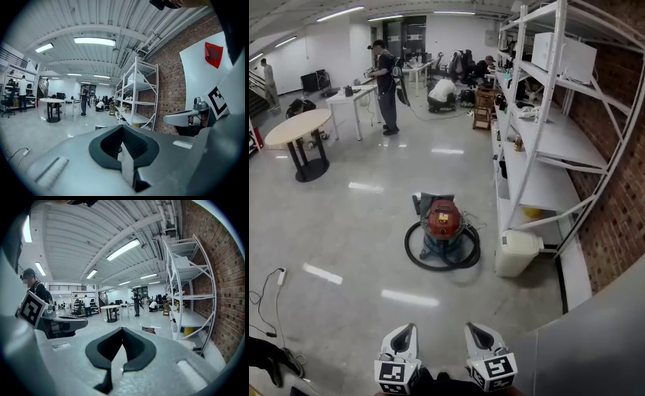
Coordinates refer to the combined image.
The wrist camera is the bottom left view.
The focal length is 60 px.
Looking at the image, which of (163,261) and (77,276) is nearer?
(163,261)

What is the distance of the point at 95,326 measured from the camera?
212.0 cm

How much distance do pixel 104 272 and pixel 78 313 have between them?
2.96 metres

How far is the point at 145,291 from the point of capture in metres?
5.13

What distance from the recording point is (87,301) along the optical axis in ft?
11.17

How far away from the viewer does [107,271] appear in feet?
10.89

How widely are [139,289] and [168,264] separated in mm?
4179

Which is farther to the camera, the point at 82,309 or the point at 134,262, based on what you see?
the point at 82,309

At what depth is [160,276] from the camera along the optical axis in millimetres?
4249

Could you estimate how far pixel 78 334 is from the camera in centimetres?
146.1

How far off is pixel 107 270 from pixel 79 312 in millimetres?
3057

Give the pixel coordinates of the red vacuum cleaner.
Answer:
(149, 331)

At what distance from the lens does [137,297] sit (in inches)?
117.85

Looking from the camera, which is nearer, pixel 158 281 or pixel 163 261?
pixel 163 261

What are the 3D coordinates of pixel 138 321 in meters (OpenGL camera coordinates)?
(0.672, -0.996, -2.451)

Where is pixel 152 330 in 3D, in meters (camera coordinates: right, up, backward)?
(0.551, -0.594, -0.932)

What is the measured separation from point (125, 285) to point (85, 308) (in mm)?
3601

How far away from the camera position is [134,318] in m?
2.79
